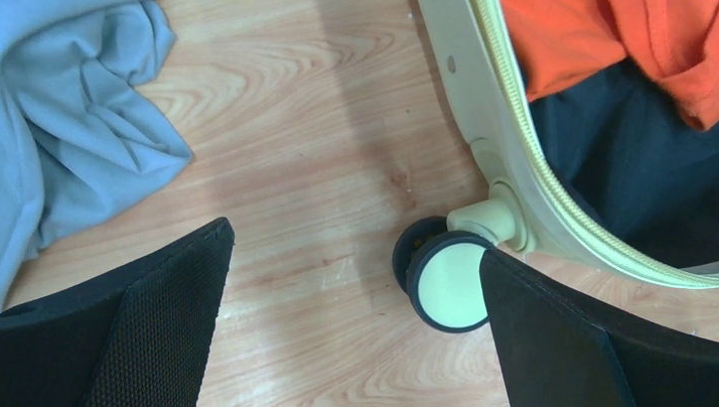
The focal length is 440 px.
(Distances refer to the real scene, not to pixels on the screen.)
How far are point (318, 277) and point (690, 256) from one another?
0.650ft

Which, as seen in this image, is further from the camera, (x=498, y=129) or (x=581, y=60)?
(x=581, y=60)

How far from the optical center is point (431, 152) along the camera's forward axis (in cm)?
28.4

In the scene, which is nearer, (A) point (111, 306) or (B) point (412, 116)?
(A) point (111, 306)

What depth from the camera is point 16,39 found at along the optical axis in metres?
0.195

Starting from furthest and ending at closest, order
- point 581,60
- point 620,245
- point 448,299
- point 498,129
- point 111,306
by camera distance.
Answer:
1. point 581,60
2. point 448,299
3. point 498,129
4. point 620,245
5. point 111,306

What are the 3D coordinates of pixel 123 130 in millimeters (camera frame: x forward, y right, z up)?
(242, -133, 41)

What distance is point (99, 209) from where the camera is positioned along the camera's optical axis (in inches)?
9.67

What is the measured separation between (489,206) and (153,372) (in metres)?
0.189

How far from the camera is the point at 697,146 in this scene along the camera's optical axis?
272 mm

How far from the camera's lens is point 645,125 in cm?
26.7

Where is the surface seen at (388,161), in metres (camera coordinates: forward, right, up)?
(0.281, 0.018, 0.027)

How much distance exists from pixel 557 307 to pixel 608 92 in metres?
0.229

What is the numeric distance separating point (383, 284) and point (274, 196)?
0.087m

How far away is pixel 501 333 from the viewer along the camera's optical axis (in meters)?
0.125

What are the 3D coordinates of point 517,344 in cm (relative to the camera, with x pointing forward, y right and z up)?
(11.4, 4.1, -3.6)

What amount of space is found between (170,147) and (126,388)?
0.665 ft

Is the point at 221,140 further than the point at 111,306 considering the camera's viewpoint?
Yes

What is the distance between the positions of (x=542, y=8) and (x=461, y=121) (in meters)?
0.080

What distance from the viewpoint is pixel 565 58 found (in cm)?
24.2

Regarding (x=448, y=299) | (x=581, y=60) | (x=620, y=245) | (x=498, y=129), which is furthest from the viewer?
(x=581, y=60)

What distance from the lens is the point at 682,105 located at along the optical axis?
0.841 ft

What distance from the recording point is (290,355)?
0.867 ft
